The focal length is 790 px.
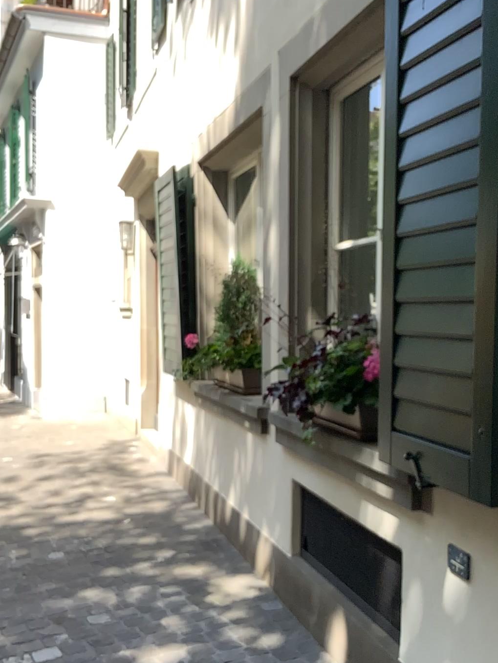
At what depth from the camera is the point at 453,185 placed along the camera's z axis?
2.01 meters

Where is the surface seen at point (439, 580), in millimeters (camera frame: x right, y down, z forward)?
(557, 732, 2287)

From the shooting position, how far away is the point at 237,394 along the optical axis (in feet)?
14.7

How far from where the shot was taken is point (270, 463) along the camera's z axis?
12.6 feet

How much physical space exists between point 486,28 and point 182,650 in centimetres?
255

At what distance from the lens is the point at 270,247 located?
372 cm

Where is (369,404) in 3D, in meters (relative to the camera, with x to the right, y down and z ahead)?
(0.42, 0.26, 2.74)

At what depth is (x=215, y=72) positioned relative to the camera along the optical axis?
15.9 ft

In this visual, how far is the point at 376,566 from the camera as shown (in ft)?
8.91

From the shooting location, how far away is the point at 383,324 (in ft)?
7.88

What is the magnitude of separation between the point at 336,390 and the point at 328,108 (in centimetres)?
141

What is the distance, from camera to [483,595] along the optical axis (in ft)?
6.75

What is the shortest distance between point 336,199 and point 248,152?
4.32 feet

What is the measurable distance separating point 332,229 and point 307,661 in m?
1.84

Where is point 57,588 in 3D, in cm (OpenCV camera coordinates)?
(-96, 129, 396)

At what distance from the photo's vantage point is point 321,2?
10.2 ft

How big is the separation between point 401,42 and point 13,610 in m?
3.00

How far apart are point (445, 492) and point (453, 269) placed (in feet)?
2.17
